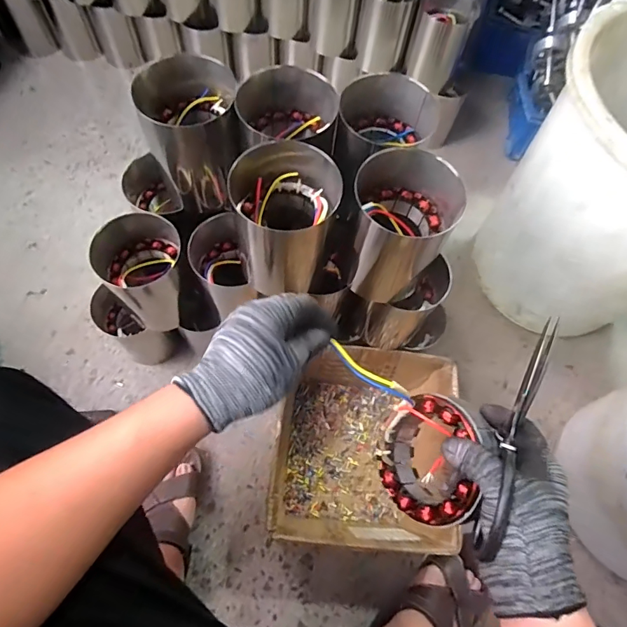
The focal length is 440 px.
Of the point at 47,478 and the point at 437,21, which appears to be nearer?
the point at 47,478

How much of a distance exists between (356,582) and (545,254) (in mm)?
639

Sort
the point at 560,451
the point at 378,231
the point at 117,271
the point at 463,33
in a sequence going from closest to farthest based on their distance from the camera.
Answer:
the point at 378,231 < the point at 117,271 < the point at 560,451 < the point at 463,33

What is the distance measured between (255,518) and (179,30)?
111.3 cm

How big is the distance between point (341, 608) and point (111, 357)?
0.610m

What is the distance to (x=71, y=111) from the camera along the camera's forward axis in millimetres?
1130

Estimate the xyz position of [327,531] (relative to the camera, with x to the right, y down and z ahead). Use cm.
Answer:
(2.1, 33.5, 67.6)

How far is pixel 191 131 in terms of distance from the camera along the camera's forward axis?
544 millimetres

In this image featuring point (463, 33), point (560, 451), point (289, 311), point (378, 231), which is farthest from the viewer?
point (463, 33)

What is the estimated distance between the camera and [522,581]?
1.027 feet

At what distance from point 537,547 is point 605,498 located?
0.468 m

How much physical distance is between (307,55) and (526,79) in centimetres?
53.2

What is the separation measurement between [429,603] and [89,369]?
71.1 centimetres

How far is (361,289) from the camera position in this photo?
0.636 meters

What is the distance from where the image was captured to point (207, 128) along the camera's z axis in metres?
0.535

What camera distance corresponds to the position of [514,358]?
2.979ft

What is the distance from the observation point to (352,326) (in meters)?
0.767

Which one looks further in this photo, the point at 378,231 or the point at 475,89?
the point at 475,89

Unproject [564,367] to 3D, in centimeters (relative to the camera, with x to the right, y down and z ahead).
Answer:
(52.6, 11.2, 92.0)

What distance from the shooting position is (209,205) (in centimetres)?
65.8

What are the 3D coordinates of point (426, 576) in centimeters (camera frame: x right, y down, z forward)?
(18.0, 41.9, 70.2)

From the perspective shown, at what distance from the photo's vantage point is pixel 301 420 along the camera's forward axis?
818mm
